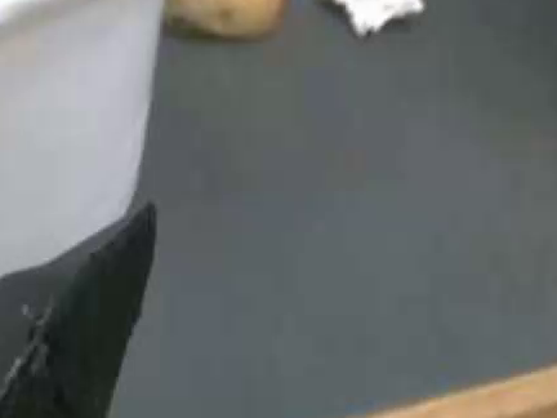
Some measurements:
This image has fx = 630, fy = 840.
Operator: Tell me how far into the scene the surface at 400,189 sits, measured from the camera.
Robot: about 29.6 centimeters
Operator: Looking at this photo, what's the depth of the surface at 546,76?
Robot: about 41.6 centimeters
Operator: The surface at 271,41 or the surface at 78,133, farther from camera?
Robot: the surface at 271,41
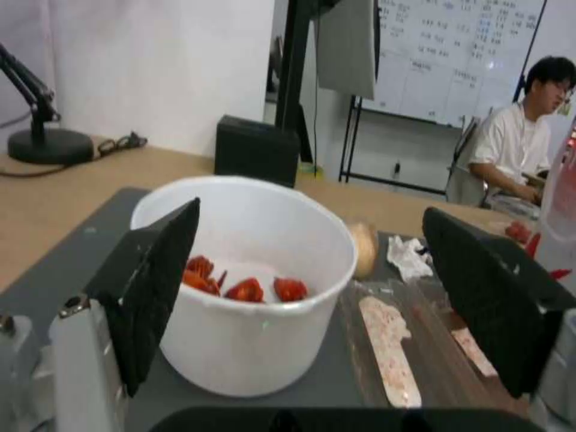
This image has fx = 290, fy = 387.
Operator: Tell me how far into the scene the surface at 460,82 sits, measured from the camera.
Robot: about 281.1 centimeters
Operator: Looking at this photo, what's the depth of the surface at 429,95?
Robot: about 283.9 centimeters
Operator: The surface at 265,364 or the surface at 25,146, farther from camera?
Robot: the surface at 25,146
